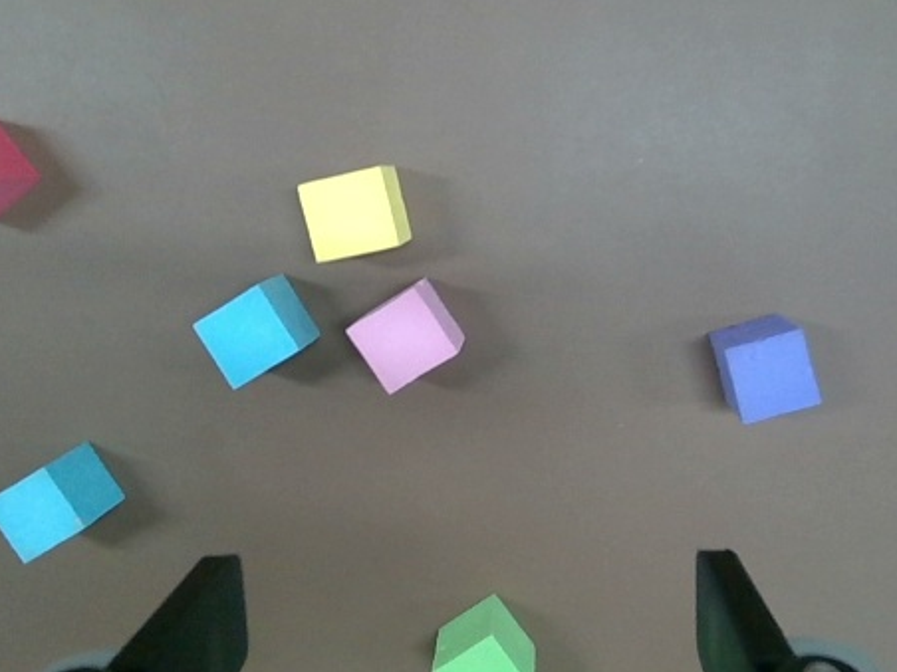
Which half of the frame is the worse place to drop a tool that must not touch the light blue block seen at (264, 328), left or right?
left
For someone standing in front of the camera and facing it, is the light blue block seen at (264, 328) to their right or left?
right
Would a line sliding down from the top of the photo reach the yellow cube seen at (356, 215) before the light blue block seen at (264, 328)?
yes
